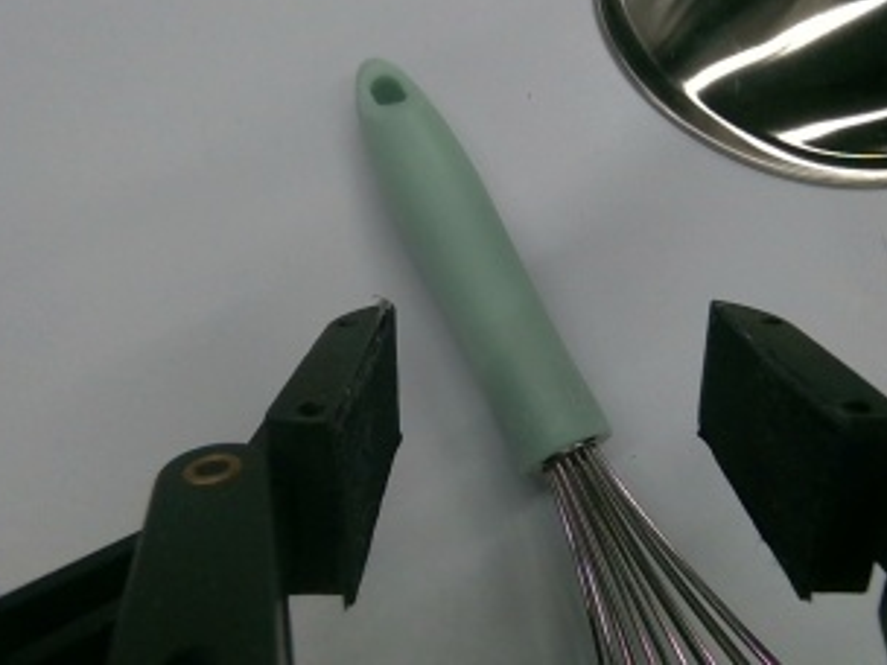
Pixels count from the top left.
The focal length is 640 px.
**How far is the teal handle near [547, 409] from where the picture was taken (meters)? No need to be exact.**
0.14 m

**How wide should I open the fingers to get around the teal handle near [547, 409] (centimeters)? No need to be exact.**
2 cm

